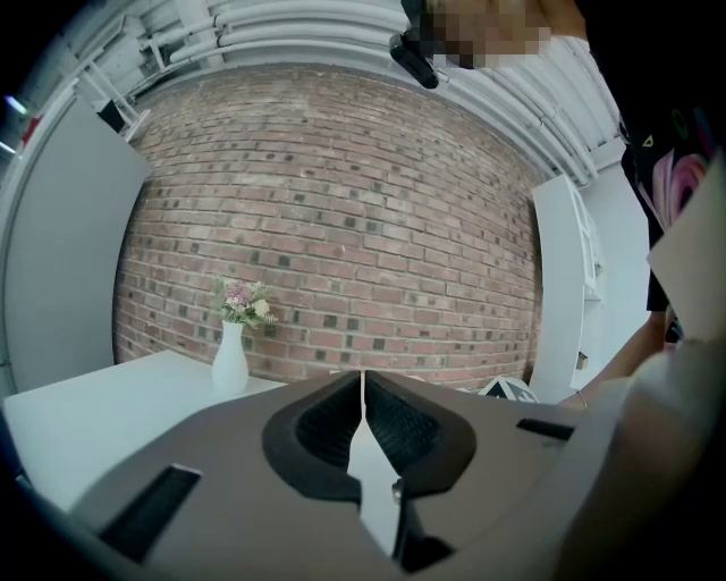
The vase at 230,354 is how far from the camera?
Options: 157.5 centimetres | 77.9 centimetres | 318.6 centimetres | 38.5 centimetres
38.5 centimetres
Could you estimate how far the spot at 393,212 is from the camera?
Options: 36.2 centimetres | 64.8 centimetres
64.8 centimetres
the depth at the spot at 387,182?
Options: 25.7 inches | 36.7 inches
25.7 inches
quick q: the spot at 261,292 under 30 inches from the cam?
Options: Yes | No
Yes
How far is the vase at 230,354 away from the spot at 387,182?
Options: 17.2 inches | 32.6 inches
32.6 inches
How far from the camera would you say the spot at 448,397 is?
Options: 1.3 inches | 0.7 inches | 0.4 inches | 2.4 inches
2.4 inches
